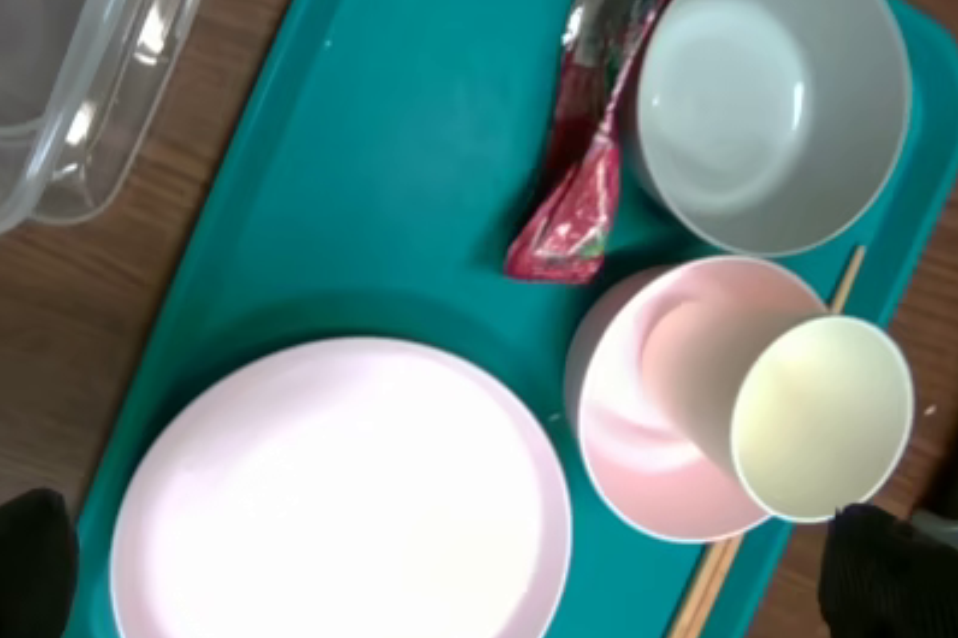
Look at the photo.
the pale bowl seen at x=769, y=95 depth value - 35 cm
the cup seen at x=824, y=420 z-depth - 28 cm
the red wrapper seen at x=590, y=184 to the round plate seen at x=343, y=521 dist - 17 cm
depth reading for the red wrapper seen at x=590, y=184 - 31 cm
the cup seen at x=824, y=420 span across - 9 cm
